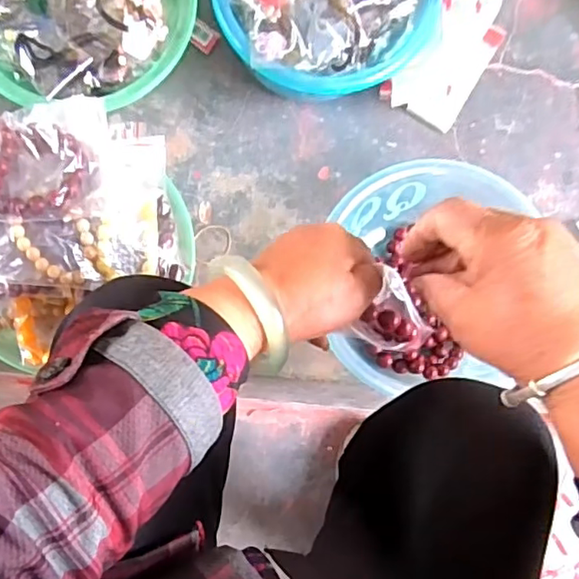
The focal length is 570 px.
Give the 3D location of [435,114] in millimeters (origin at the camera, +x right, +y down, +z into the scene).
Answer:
(146, -176, 728)

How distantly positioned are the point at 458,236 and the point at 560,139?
0.504 meters

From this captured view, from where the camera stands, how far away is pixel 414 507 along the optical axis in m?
0.375

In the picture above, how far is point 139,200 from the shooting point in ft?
1.682

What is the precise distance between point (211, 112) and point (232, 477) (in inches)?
17.80

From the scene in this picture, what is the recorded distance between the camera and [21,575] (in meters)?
0.223

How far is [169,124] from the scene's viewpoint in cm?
67.4

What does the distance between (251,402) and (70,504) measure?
55.4 cm

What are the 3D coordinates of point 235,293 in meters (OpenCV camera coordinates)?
(-0.033, 0.004, 0.323)

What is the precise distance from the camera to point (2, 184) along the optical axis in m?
0.455

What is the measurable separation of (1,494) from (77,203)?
297mm

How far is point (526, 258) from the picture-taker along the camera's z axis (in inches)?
12.24

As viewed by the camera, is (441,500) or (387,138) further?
(387,138)

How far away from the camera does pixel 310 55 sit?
643mm

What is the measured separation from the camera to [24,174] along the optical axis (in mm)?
474

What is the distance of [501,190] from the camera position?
64.9 centimetres

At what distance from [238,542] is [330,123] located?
1.740ft

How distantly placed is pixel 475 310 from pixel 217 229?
38.4 cm

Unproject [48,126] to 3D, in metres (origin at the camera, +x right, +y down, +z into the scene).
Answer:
(-0.201, -0.131, 0.481)
